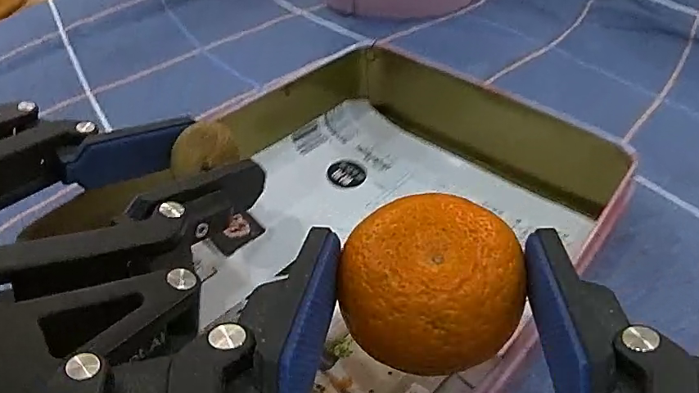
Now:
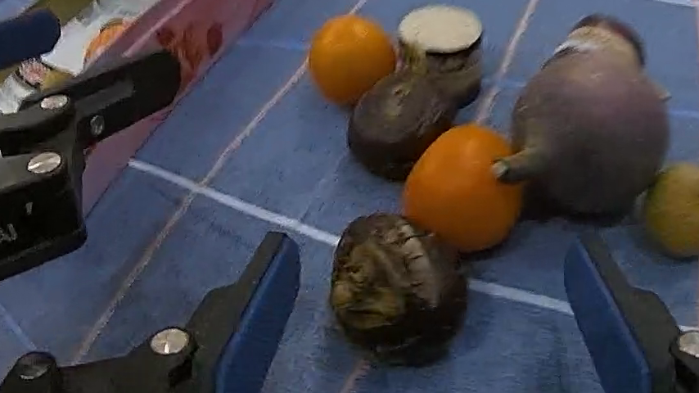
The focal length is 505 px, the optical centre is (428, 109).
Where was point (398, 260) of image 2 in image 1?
out of view
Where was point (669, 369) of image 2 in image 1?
on the gripper
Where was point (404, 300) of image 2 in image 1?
out of view
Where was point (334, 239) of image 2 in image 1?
out of view
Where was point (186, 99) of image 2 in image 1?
out of view
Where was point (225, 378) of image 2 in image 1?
on the gripper
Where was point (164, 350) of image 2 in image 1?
on the gripper
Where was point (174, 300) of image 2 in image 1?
out of view
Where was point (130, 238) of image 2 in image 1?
out of view
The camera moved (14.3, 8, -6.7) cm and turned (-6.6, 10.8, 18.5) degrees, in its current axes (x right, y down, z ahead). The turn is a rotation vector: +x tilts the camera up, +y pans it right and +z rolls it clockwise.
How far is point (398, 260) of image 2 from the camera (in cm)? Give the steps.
In image 1: out of view, so can't triangulate
Depth by eye ≈ 11.6 cm
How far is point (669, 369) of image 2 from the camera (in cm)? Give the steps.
In image 1: it moves with the camera, so can't triangulate
Depth by eye ≈ 6.7 cm
